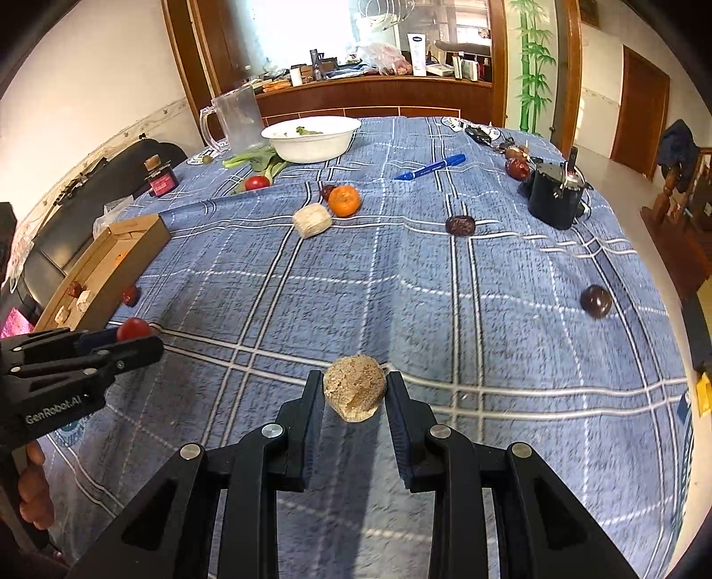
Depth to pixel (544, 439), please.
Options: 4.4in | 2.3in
4.4in
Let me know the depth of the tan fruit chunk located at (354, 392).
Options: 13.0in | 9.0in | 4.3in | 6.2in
4.3in
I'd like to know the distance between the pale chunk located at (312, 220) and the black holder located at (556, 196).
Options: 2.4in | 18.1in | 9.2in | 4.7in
9.2in
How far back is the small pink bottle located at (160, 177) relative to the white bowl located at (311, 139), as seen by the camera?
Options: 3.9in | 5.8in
3.9in
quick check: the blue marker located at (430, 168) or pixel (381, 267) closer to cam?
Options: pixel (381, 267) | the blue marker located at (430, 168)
pixel (381, 267)
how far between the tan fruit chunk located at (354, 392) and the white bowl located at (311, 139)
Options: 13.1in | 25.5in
13.1in
